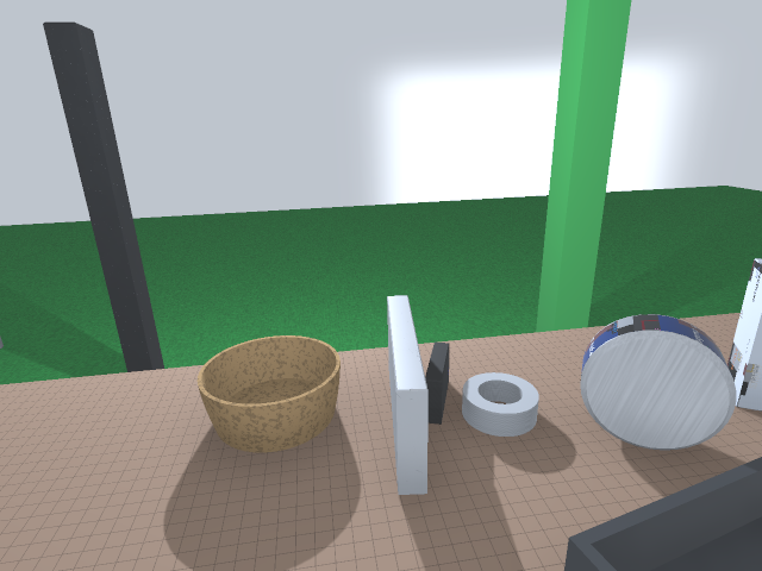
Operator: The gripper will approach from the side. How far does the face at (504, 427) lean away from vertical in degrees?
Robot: 0
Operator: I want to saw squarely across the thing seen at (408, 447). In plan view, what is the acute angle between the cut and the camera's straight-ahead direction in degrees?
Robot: 89
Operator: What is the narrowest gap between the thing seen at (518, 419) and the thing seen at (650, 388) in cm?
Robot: 3
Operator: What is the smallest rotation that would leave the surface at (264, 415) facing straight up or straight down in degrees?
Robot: 84
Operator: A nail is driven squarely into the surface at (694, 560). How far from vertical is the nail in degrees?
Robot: 0
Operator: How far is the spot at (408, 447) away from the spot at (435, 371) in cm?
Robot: 8
